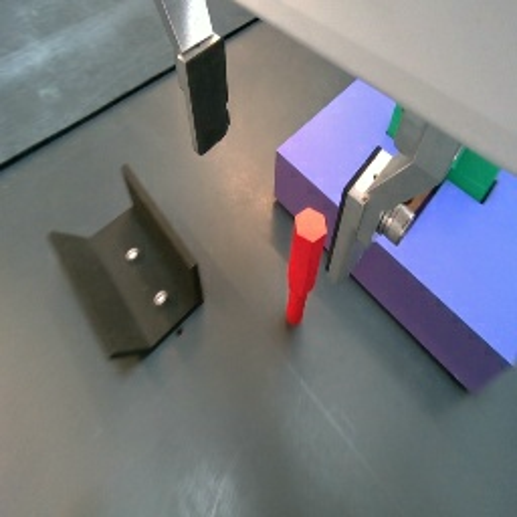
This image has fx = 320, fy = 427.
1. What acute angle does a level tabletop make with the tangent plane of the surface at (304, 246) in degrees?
90
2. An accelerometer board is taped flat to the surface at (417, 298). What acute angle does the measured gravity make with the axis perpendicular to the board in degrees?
89
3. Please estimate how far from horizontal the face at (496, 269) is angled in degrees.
0
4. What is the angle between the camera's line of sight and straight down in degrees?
35
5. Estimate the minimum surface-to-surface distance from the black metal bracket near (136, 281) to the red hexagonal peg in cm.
7.4
